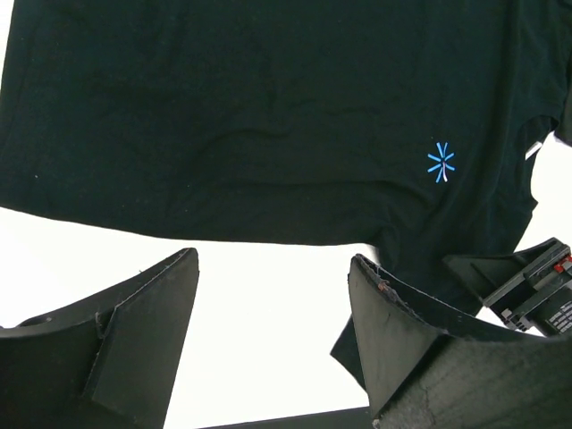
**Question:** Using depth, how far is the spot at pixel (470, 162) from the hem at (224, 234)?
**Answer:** about 35.0 cm

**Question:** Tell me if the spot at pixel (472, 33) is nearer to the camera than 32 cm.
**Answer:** no

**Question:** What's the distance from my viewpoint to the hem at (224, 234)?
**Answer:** about 33.2 cm

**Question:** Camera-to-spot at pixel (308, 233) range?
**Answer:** about 37.1 cm

